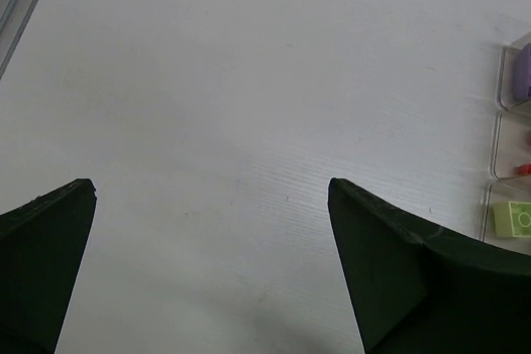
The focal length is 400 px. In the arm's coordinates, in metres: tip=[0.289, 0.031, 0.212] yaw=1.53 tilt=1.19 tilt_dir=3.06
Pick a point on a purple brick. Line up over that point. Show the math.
Purple brick: pixel (529, 62)
Where the gripper would land: (192, 230)
Error right in the picture ≈ 0.341 m
Error up in the picture ≈ 0.169 m
Picture right, in the arm's axes = (cos(yaw), sin(yaw)) = (cos(1.53), sin(1.53)) = (0.041, 0.999)
Picture up, in the arm's axes = (-sin(yaw), cos(yaw)) = (-0.999, 0.041)
Move = error right × picture right + error up × picture up = 0.341 × (0.041, 0.999) + 0.169 × (-0.999, 0.041) = (-0.155, 0.348) m
Goal = tip + move = (0.289, 0.031) + (-0.155, 0.348) = (0.134, 0.379) m
Length of the move = √((-0.155)² + 0.348²) = 0.381 m
Already lined up (within 0.02 m)? 0.381 ≥ 0.02, so no
